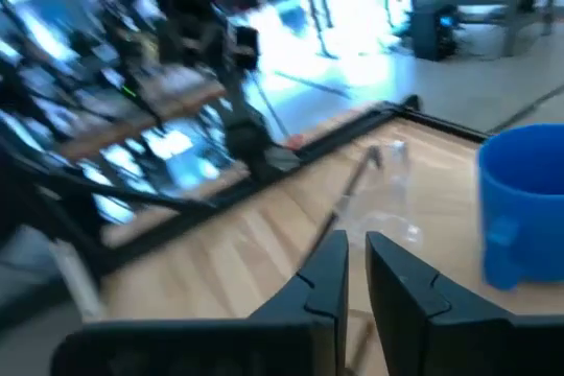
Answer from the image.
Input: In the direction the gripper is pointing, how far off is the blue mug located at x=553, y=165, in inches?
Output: 5.5 in forward.
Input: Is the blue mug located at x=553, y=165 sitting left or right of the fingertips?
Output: Right, judging by the image.
